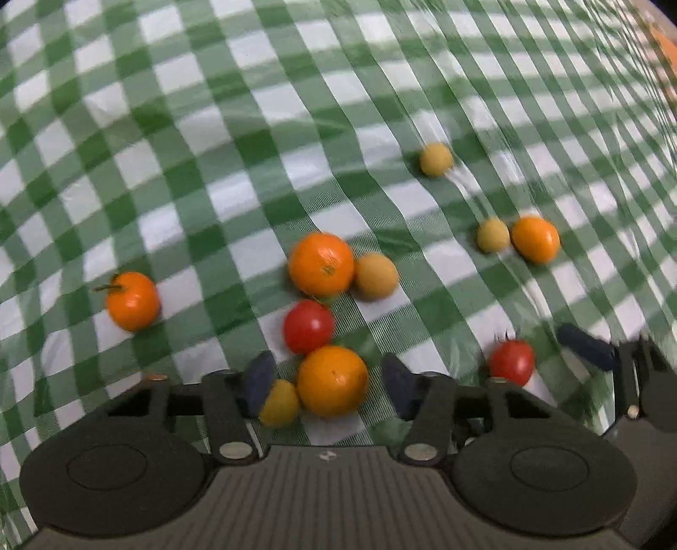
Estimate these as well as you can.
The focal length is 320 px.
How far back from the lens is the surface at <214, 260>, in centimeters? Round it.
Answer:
21 cm
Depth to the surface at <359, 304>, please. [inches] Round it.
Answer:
8 in
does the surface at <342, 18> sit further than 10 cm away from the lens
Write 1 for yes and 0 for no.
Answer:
1
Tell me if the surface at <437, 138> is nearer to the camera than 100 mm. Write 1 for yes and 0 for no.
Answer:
0
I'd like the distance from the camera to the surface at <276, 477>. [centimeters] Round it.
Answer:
5 cm
